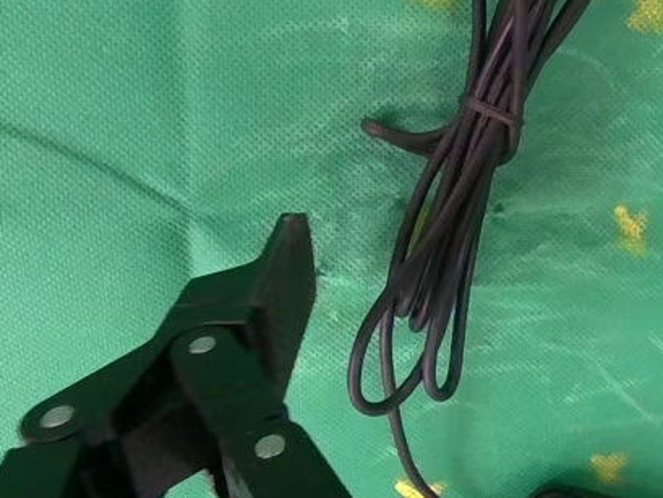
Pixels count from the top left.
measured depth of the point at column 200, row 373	10.7 centimetres
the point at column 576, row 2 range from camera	16.8 centimetres
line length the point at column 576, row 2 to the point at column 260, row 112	8.6 centimetres
